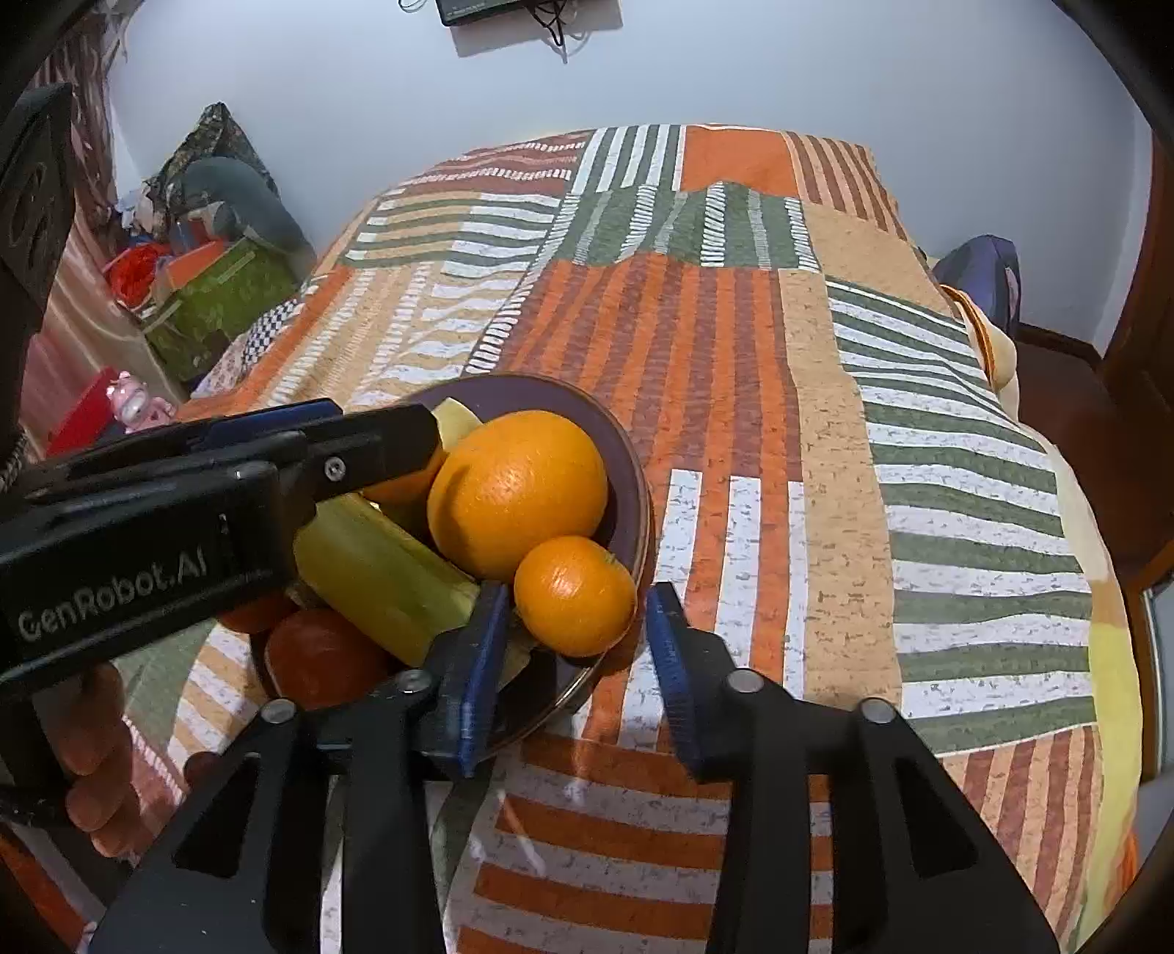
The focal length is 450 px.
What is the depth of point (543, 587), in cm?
11.7
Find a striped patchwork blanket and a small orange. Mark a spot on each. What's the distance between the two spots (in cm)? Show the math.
Striped patchwork blanket: at (858, 514), depth ≈ 14.9 cm
Small orange: at (572, 591), depth ≈ 11.4 cm
Gap in the image plane ≈ 11.0 cm
Depth gap = 14.9 - 11.4 = 3.5 cm
Distance = √(gap in the image plane² + depth gap²) = √(11.0² + 3.5²) = 11.5 cm
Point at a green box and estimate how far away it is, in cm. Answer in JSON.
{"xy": [202, 316], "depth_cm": 93.7}
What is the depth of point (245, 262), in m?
1.042
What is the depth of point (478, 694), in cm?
7.5
